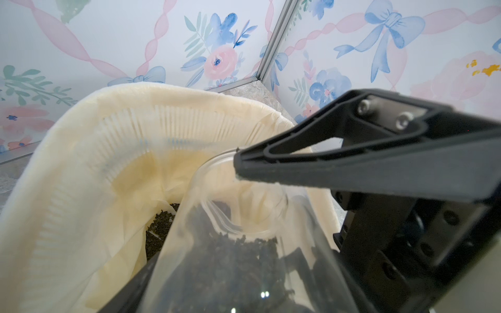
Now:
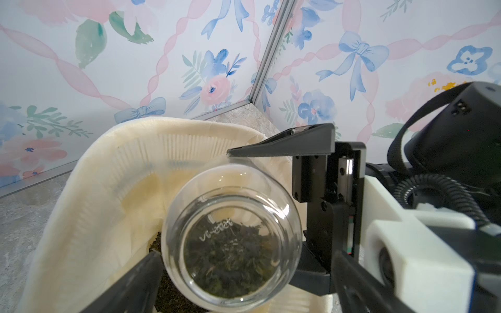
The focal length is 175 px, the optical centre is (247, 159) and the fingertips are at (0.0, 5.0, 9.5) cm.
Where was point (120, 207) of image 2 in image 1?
[109, 190]
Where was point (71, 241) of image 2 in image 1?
[40, 234]
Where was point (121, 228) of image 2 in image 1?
[111, 213]
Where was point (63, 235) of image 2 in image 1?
[26, 227]
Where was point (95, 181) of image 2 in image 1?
[74, 158]
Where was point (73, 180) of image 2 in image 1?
[40, 157]
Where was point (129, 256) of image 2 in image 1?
[121, 243]
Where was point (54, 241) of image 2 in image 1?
[12, 237]
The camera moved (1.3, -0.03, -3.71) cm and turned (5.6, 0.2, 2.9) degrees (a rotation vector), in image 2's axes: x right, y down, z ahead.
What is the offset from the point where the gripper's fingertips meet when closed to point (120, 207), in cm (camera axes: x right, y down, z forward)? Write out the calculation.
Same point in image 1: (109, 190)
Lens distortion: small
With the camera's turn undone = (109, 190) rotated by (-5.6, -0.2, -2.9) degrees = (107, 215)
Disparity in x = 107 − 120 = -13 px
Pixels from centre = 107 − 247 = -140 px
Depth = (focal length × move right − pixels from centre × move ahead) / disparity = (175 × 1.3 − (-140) × (-3.71)) / (-13) = (227.5 − 519.4) / (-13) = -291.9 / (-13) = 22.5 cm
Right of the camera ≈ -16.3 cm
Down from the camera ≈ 5.8 cm
Offset = (right, down, depth) − fingertips = (-16.3, 5.8, 22.5) − (0.0, 5.0, 9.5) = (-16.3, 0.8, 13.0) cm
Between the fingers? no
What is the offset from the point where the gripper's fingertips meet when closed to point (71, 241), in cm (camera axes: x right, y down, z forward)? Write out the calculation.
Same point in image 1: (40, 234)
Lens distortion: small
With the camera's turn undone = (40, 234) rotated by (-5.6, -0.2, -2.9) degrees = (32, 267)
Disparity in x = 32 − 71 = -39 px
Pixels from centre = 32 − 247 = -215 px
Depth = (focal length × move right − pixels from centre × move ahead) / disparity = (175 × 1.3 − (-215) × (-3.71)) / (-39) = (227.5 − 797.65) / (-39) = -570.15 / (-39) = 14.6 cm
Right of the camera ≈ -14.7 cm
Down from the camera ≈ 6.4 cm
Offset = (right, down, depth) − fingertips = (-14.7, 6.4, 14.6) − (0.0, 5.0, 9.5) = (-14.7, 1.4, 5.1) cm
Between the fingers? no
